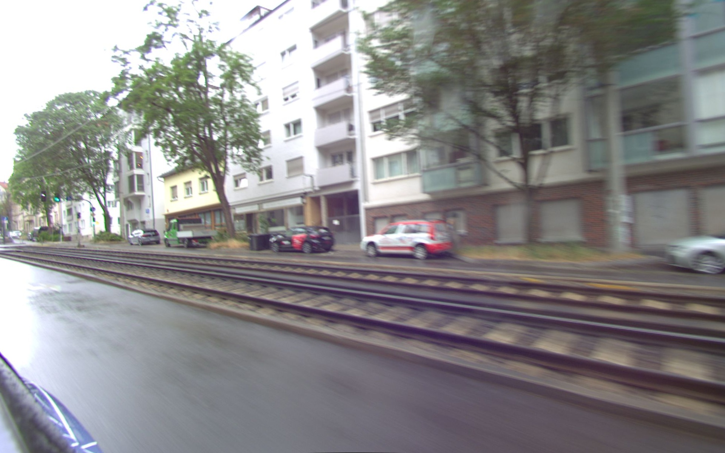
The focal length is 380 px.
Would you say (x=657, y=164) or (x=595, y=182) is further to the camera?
(x=595, y=182)

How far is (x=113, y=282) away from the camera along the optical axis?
12056 mm

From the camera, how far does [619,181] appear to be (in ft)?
41.1

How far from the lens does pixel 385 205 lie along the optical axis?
73.8ft

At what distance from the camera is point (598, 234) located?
15.4m

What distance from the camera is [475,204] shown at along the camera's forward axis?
61.5 ft

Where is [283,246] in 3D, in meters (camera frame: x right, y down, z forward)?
(-4.19, 1.18, 21.37)

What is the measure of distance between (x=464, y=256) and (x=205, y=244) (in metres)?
21.6

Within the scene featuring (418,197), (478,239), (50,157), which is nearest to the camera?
(478,239)

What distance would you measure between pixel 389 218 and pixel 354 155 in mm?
5438

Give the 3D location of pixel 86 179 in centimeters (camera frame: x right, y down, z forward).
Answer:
(-3133, -519, 4362)

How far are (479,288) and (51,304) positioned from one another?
9693 mm

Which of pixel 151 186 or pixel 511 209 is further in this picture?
pixel 151 186

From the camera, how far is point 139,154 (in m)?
46.9

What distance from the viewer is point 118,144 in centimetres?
4335

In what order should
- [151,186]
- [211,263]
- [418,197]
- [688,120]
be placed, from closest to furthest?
[688,120] → [211,263] → [418,197] → [151,186]

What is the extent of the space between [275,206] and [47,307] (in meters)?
21.5

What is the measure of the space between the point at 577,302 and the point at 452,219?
12650mm

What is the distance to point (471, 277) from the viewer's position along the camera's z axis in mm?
9988

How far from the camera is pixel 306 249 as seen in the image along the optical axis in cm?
2020

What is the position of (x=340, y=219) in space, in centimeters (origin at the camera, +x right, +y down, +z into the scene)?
(-110, -34, 2510)

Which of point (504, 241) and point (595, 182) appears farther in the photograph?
point (504, 241)

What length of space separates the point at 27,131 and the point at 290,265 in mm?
41264
